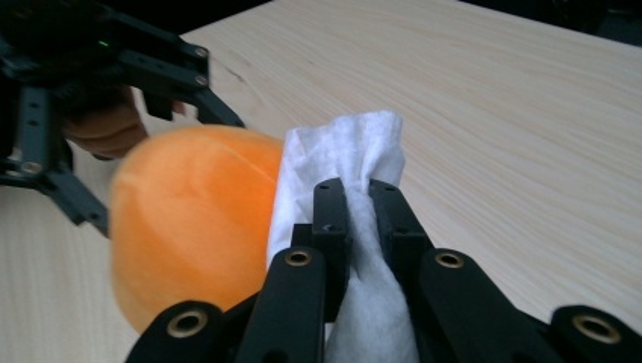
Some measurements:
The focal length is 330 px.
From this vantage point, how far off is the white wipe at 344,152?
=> about 0.129 meters
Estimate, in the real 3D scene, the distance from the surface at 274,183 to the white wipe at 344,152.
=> about 0.030 meters
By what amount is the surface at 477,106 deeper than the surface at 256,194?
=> about 0.193 meters
